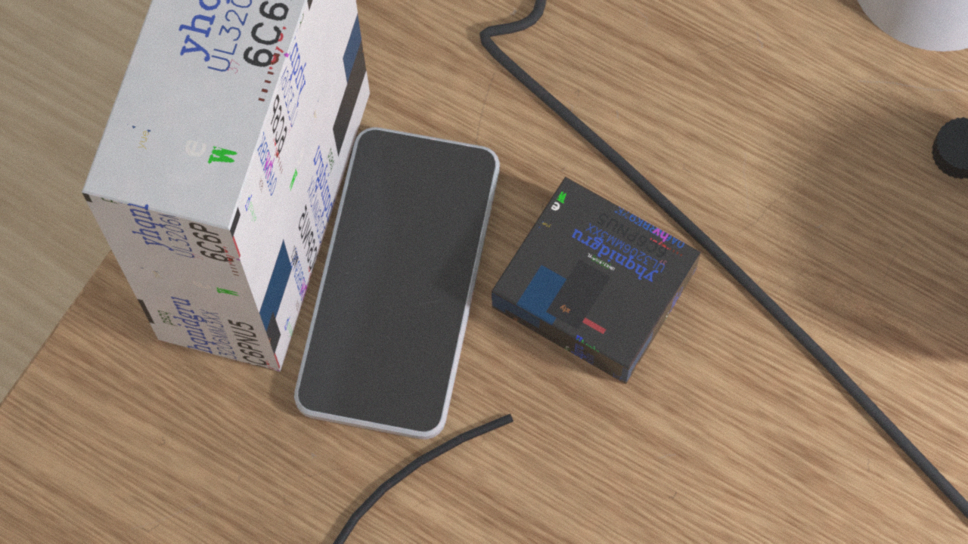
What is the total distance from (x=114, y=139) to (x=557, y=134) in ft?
0.931

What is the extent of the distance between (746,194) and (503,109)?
131 millimetres

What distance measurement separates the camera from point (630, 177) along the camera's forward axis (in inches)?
41.23

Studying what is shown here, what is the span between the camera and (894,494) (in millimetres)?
995

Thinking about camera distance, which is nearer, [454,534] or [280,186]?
[280,186]

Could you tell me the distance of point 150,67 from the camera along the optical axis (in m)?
0.858

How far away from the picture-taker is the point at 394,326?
1018 millimetres

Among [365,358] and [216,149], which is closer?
[216,149]

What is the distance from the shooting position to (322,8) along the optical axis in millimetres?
902

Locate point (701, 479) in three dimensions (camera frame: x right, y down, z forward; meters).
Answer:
(0.104, 0.100, 0.999)

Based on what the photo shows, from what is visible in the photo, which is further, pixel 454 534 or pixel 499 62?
pixel 499 62

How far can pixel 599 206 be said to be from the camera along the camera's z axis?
3.339ft

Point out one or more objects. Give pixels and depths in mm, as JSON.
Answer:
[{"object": "phone", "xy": [398, 283], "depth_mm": 1025}]

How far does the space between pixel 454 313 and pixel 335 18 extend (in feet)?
0.548

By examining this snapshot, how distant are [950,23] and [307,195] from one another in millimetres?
336

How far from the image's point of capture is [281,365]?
1.018m

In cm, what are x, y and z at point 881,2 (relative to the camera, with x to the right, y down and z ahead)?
(20.2, -13.7, 105.7)

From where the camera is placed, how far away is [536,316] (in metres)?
1.000
